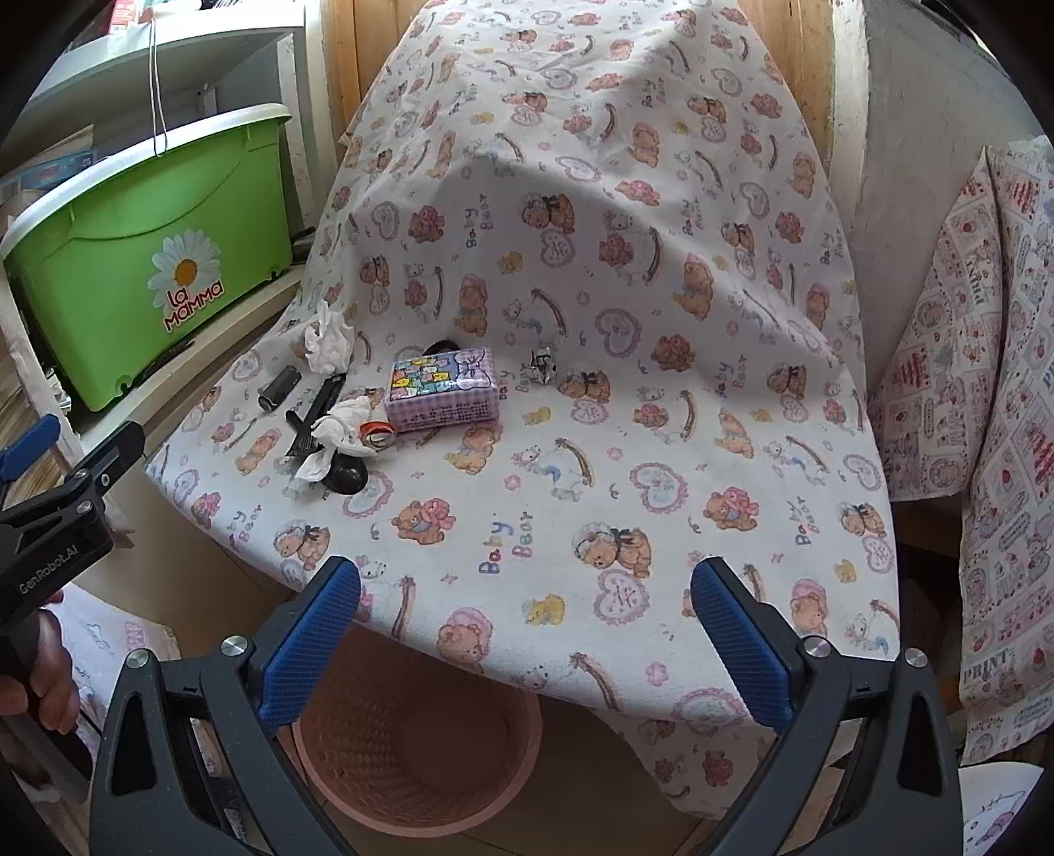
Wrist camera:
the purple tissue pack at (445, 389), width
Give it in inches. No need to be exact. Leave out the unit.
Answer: 3
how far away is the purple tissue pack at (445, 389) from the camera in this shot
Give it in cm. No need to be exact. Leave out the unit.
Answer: 24
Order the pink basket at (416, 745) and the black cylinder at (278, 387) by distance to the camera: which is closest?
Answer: black cylinder
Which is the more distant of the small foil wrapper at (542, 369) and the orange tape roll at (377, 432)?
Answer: small foil wrapper
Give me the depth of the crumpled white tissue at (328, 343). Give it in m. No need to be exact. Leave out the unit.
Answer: 0.28
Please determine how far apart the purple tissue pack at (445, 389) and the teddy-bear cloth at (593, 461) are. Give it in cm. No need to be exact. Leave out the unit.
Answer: 10
